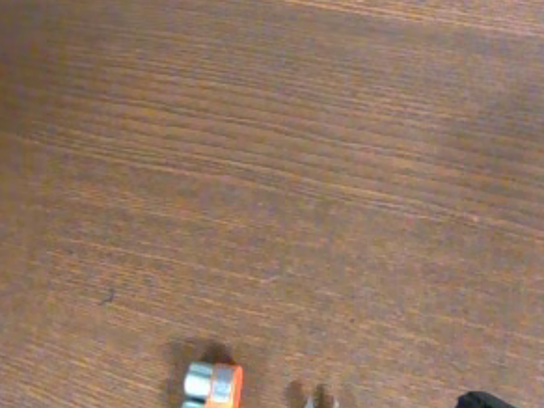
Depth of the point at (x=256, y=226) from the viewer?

29.5 cm

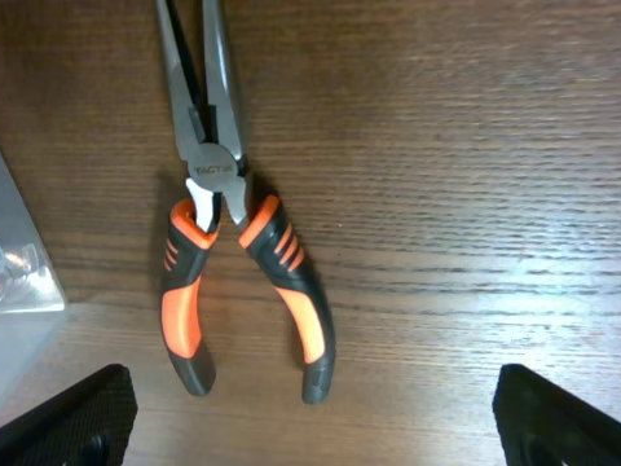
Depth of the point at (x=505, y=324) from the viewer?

16.3 cm

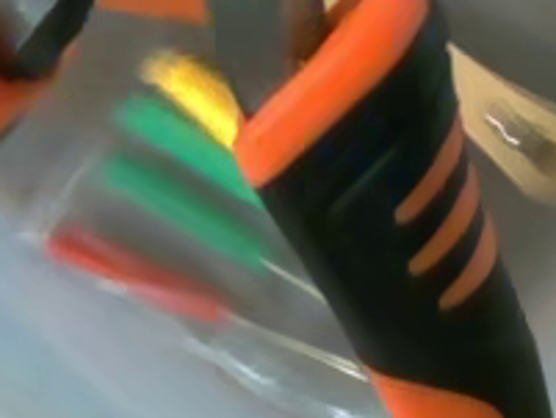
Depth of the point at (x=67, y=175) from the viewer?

28.9 cm

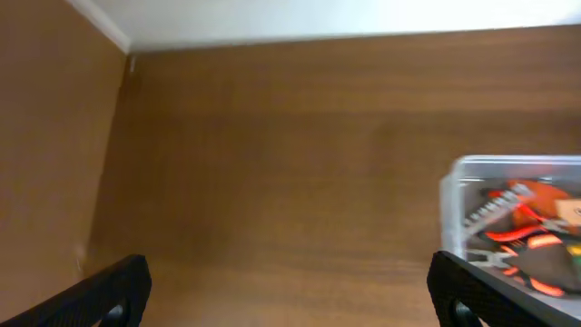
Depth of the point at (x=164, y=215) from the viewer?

53.2 cm

